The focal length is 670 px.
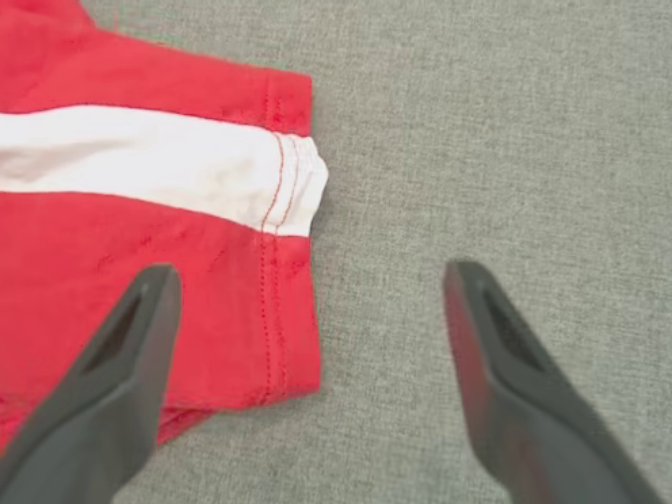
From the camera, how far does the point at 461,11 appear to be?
28.9cm

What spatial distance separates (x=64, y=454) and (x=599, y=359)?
20.0 cm

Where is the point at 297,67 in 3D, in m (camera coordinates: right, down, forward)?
(-0.016, -0.078, 0.278)

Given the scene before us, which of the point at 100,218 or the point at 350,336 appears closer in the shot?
the point at 100,218

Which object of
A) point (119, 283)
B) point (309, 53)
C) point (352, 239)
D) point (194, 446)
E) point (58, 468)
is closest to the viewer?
point (58, 468)

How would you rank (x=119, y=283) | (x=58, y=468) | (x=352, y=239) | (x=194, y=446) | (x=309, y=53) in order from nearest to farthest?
(x=58, y=468) → (x=119, y=283) → (x=194, y=446) → (x=352, y=239) → (x=309, y=53)

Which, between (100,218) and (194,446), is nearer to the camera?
(100,218)

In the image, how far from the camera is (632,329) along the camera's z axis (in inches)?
9.31

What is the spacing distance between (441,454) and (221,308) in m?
0.086

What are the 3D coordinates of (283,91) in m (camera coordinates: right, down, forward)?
(-0.019, -0.060, 0.246)

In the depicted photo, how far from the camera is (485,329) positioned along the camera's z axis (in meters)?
0.094

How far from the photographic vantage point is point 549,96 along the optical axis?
0.270 m

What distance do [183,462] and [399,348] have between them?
0.083m

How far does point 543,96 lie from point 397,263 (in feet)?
0.303

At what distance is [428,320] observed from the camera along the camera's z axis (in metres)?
0.239

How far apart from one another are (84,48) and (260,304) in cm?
11.1

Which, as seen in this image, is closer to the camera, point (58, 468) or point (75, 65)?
point (58, 468)

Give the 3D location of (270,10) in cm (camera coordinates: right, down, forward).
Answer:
(-2.9, -10.7, 29.1)

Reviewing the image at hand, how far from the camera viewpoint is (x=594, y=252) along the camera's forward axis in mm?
246

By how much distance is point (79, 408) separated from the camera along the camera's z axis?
78 mm

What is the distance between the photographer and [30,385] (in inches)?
7.73

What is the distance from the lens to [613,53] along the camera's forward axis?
10.97 inches

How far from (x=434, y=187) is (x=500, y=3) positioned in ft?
0.315
